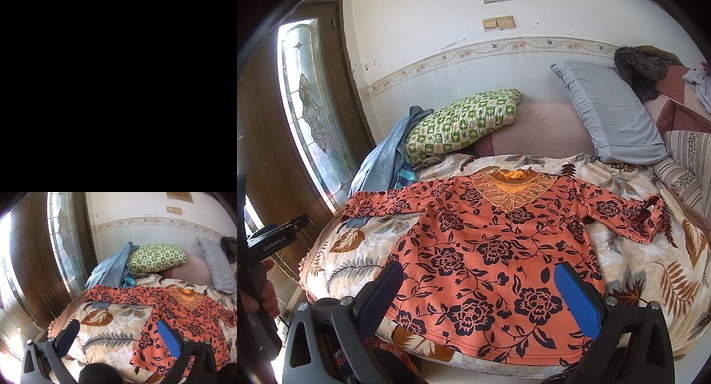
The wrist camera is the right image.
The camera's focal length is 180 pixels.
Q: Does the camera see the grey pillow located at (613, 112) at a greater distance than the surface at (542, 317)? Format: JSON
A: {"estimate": true}
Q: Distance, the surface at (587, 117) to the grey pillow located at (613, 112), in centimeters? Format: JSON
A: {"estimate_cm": 12.1}
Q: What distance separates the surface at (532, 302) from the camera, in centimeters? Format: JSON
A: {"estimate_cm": 27.0}
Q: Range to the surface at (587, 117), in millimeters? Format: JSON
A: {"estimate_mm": 556}
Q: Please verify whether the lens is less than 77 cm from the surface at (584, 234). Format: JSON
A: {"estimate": true}
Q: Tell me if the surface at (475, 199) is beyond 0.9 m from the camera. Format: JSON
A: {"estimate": false}
